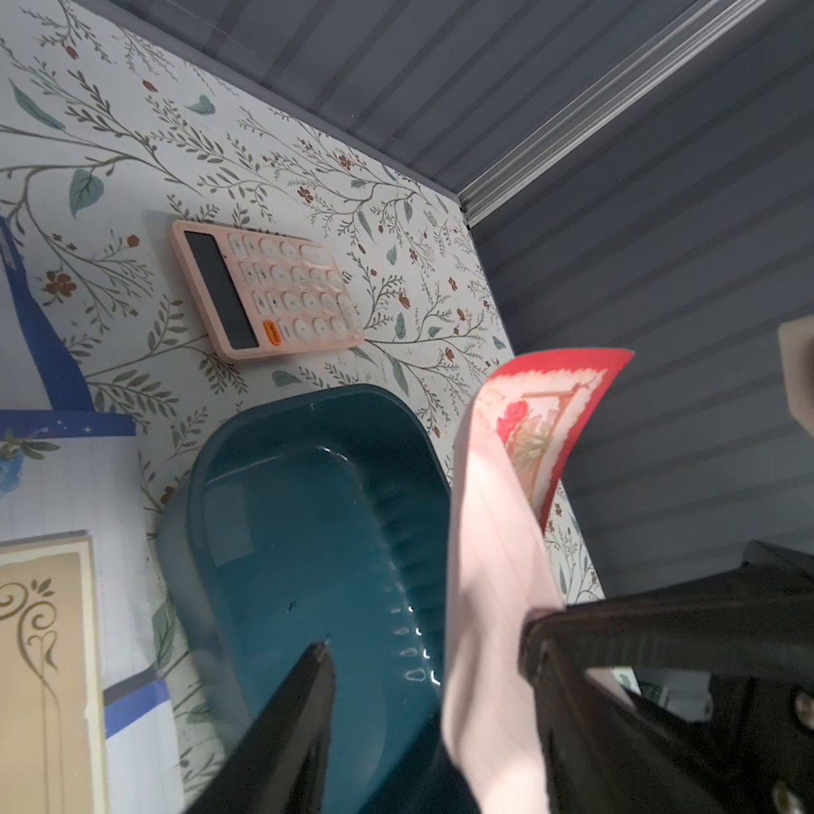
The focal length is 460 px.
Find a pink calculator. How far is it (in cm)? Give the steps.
Pixel: (266, 289)
Opposite edges: (261, 233), (276, 357)
Span in pixels = √((276 - 261)² + (357 - 233)²) = 125 px
True span ≈ 8.8 cm
Distance from the camera = focal length × true span / span in pixels = 460 × 8.8 / 125 = 32.4 cm
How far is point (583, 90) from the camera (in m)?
0.604
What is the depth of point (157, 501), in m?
0.227
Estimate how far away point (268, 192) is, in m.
0.363
